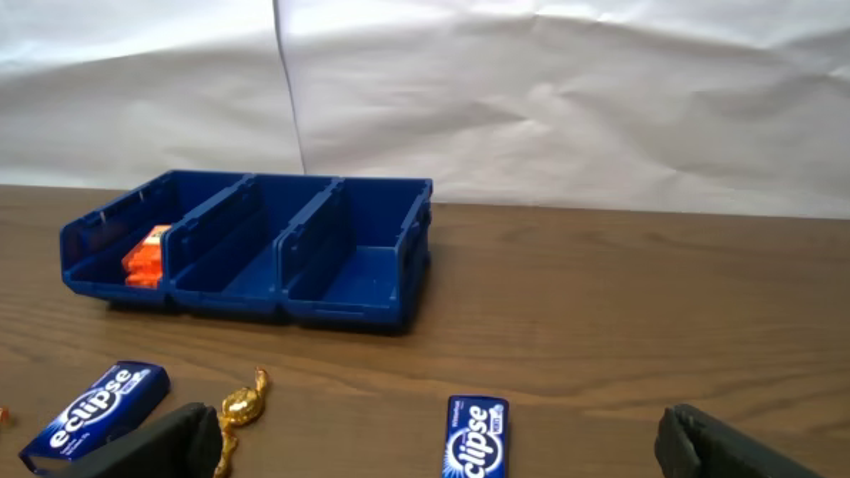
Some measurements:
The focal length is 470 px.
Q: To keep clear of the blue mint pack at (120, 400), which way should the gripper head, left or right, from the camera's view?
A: right
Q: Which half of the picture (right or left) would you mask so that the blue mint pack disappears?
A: left
